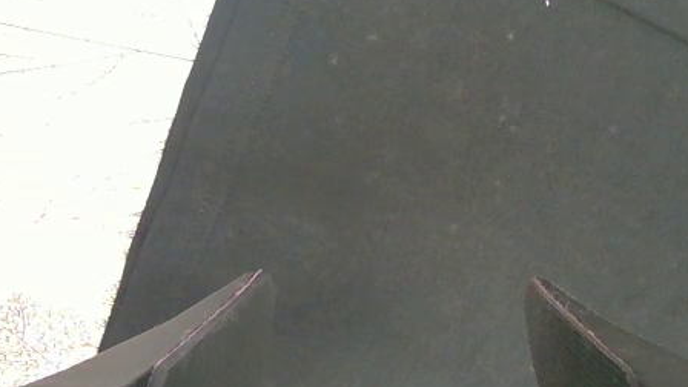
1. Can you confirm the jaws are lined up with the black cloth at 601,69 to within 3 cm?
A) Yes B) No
B
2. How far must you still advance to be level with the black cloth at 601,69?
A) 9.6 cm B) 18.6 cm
A
